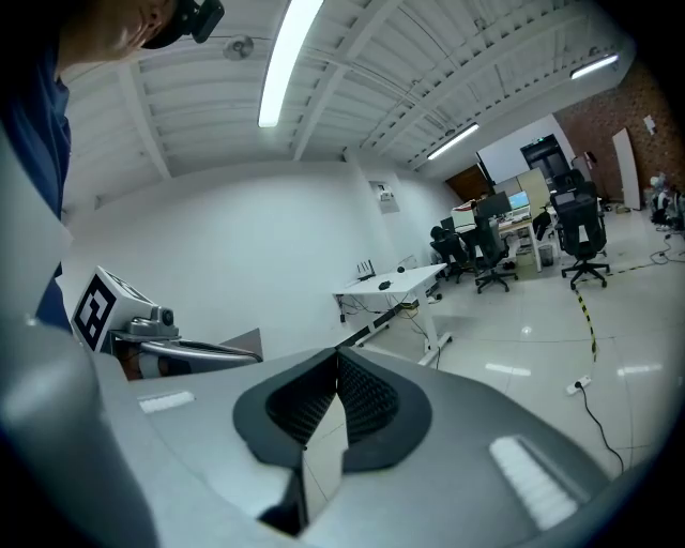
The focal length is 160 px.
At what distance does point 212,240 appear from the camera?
1427 millimetres

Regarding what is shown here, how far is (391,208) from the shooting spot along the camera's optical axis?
245.5 cm

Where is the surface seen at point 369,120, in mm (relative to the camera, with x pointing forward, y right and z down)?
(1862, 455, -2190)

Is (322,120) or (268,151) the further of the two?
(268,151)

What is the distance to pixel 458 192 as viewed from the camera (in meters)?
4.44

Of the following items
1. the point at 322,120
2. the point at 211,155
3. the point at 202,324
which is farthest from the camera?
the point at 322,120

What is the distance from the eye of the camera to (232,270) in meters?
1.49

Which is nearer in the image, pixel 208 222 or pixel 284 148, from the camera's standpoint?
pixel 208 222

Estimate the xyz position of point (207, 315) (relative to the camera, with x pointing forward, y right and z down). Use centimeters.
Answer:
(130.5, -129.2, 45.0)

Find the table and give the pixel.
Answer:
(391, 282)

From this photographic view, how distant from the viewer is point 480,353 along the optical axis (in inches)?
37.98

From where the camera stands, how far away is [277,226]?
178.5 cm

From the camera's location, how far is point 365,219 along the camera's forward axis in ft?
7.99

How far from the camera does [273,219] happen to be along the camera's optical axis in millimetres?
1773

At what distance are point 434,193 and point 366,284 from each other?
12.656ft

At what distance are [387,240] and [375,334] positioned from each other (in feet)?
4.44

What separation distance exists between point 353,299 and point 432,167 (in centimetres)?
394.6

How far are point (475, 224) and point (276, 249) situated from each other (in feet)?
7.69
